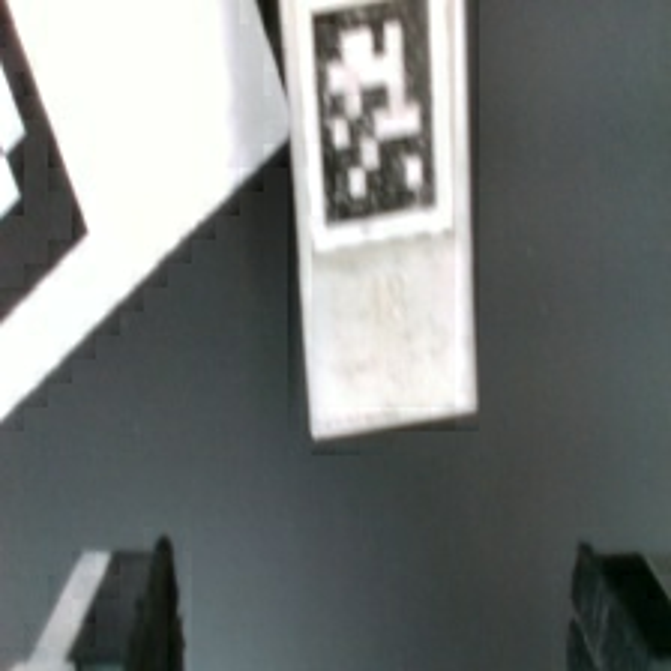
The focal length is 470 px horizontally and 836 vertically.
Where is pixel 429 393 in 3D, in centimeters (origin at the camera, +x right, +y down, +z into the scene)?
(1.6, 0.6, 8.3)

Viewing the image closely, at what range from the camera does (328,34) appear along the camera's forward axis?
7.7cm

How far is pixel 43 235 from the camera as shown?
0.109 m

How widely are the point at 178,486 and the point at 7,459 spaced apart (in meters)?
0.042

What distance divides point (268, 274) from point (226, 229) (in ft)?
0.037

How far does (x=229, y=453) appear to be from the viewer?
4.58 inches

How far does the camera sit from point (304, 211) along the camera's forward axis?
0.264ft

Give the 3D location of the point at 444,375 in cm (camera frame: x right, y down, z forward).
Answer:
(1.8, 0.5, 8.3)

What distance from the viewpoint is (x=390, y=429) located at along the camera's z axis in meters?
0.115

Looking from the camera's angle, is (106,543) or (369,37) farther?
(106,543)

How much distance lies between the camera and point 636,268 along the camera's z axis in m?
0.111

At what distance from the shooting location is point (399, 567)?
120 mm

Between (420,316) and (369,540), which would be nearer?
(420,316)

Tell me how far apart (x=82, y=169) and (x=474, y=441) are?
9.8 centimetres

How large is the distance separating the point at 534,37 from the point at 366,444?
0.212 ft

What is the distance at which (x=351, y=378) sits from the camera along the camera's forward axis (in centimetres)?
8.3

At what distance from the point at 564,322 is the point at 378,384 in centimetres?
5.5

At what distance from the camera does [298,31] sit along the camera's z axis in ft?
0.253

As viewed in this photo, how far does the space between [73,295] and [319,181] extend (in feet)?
0.220

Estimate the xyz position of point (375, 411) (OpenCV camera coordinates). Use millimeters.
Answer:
(6, 8, 84)

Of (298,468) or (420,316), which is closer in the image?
(420,316)
